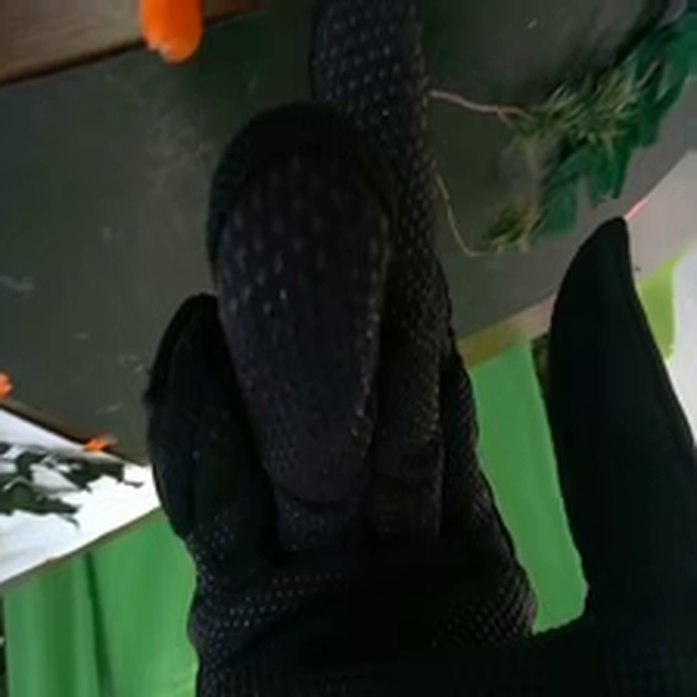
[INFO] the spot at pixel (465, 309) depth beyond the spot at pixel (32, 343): 18.5 cm
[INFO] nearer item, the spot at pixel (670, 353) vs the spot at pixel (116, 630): the spot at pixel (116, 630)
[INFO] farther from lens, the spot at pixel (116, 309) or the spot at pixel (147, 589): the spot at pixel (147, 589)
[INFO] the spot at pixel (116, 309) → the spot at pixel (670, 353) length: 316.0 cm
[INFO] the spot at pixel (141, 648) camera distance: 118.2 cm
